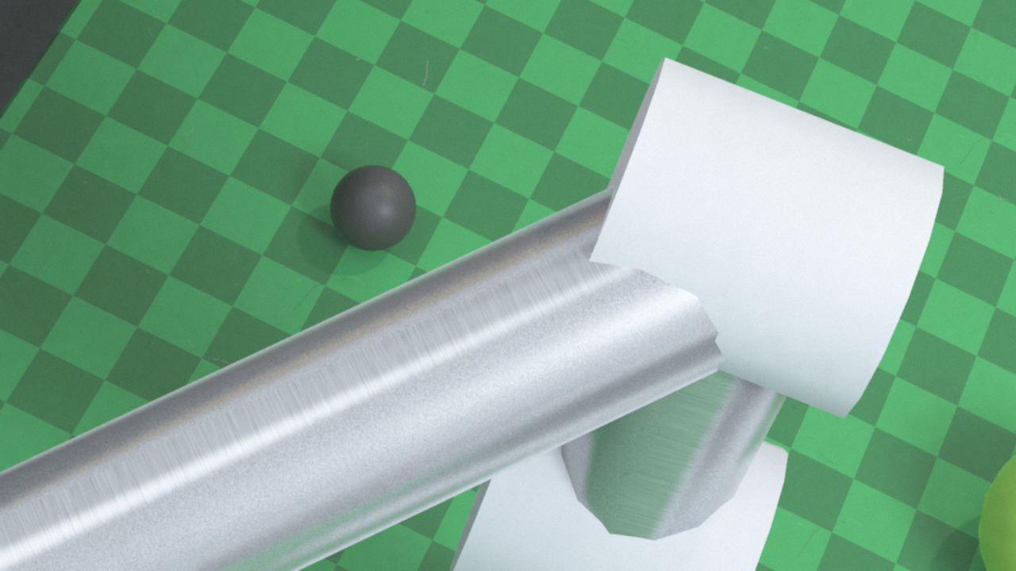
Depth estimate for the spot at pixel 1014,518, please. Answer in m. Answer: 1.185 m
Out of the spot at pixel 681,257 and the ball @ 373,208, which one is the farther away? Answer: The ball @ 373,208
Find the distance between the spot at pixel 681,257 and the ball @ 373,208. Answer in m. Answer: 0.373 m
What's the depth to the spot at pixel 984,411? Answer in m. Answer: 1.277 m
